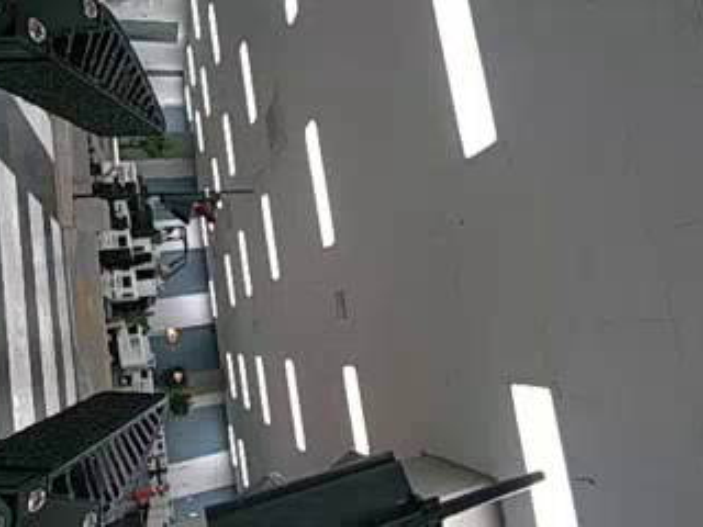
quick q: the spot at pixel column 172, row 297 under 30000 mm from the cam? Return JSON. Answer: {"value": true}
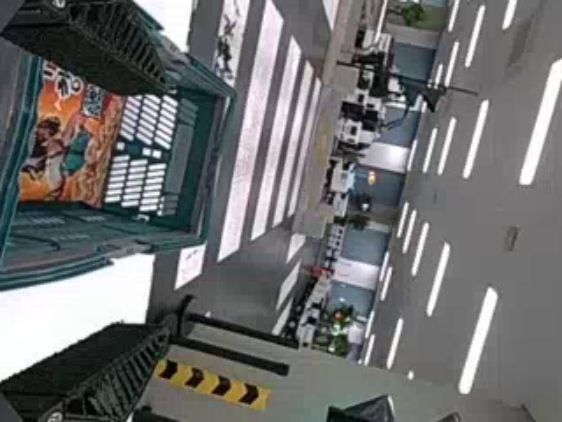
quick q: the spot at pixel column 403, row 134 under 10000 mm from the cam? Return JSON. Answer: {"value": false}
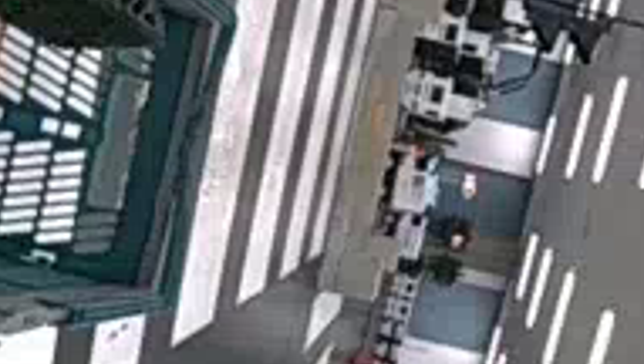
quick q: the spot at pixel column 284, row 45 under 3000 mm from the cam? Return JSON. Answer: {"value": false}
